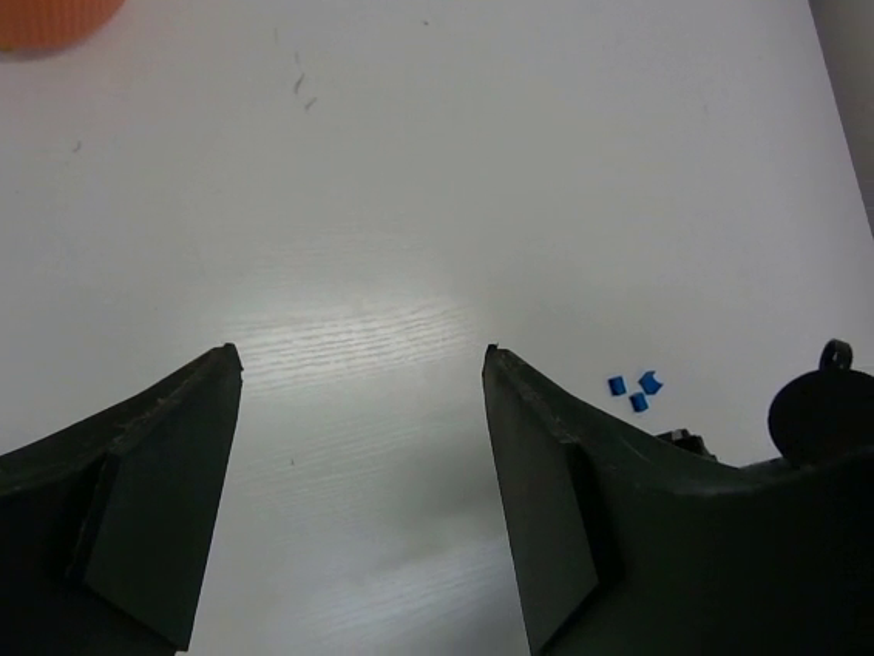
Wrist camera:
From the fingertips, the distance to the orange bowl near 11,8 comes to 311 mm.
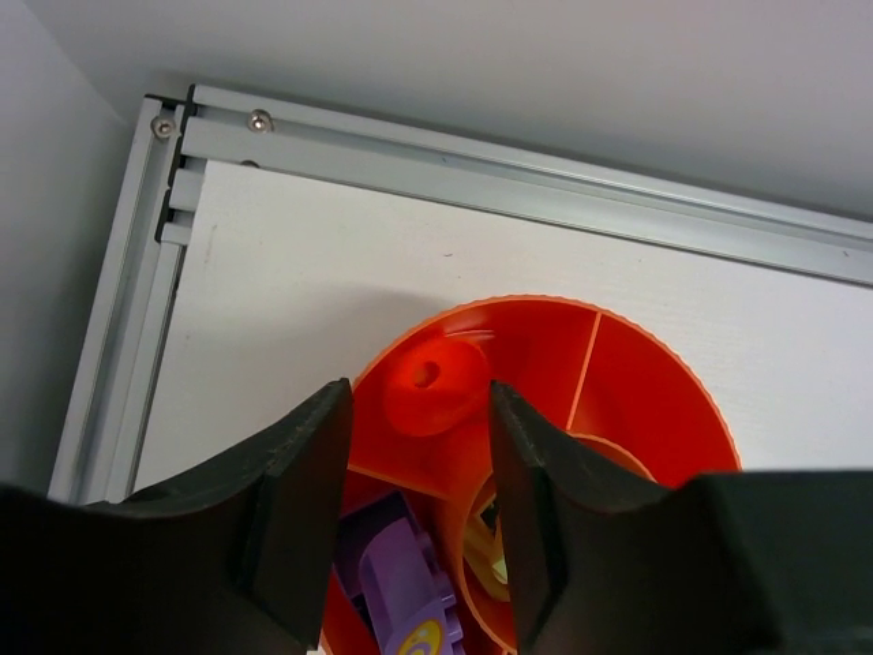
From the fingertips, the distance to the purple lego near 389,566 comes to 52 mm.
